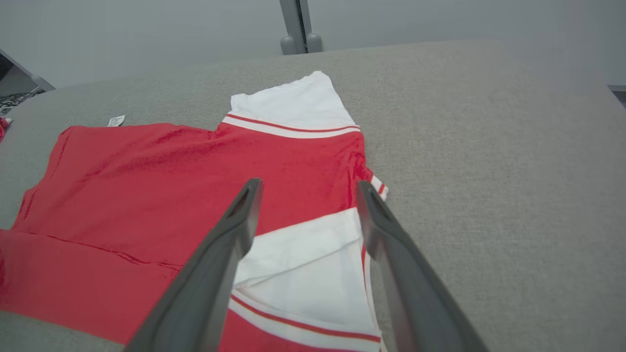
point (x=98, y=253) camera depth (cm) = 23.7
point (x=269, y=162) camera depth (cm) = 25.5
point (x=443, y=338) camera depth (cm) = 5.3
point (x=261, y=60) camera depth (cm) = 39.4
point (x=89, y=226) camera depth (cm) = 25.6
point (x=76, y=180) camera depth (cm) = 29.4
